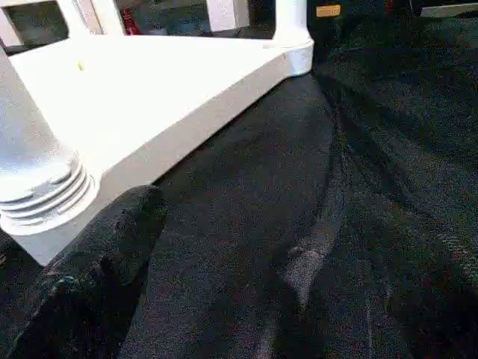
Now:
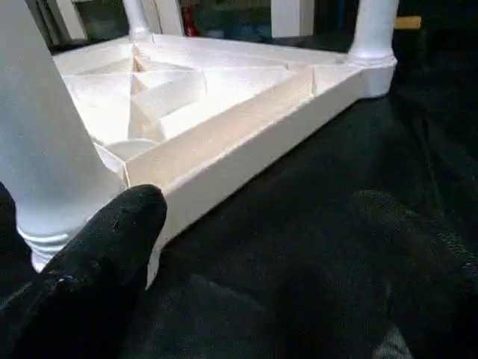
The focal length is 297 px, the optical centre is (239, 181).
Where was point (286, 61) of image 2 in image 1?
[218, 50]
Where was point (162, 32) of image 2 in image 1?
[103, 33]
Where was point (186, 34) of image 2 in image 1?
[127, 33]
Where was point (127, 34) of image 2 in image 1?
[66, 37]
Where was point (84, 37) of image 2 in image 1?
[20, 43]
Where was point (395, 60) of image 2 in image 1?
[312, 42]
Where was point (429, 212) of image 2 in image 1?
[335, 155]
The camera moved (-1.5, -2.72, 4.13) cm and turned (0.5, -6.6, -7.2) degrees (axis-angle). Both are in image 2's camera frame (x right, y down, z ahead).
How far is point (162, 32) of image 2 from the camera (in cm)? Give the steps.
Match in image 1: (103, 33)
Lens distortion: small
Without the rotation = (103, 33) rotated by (-0.5, 6.6, 7.2) degrees = (161, 29)
Shift in y = 29 - 32 = -3 px, too small to triangulate
Depth by eye: about 83.9 cm
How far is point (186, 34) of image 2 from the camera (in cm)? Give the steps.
Match in image 1: (127, 33)
Lens distortion: small
Without the rotation = (127, 33) rotated by (-0.5, 6.6, 7.2) degrees = (183, 31)
Shift in x = 183 - 186 = -3 px, too small to triangulate
Depth by eye: about 81.5 cm
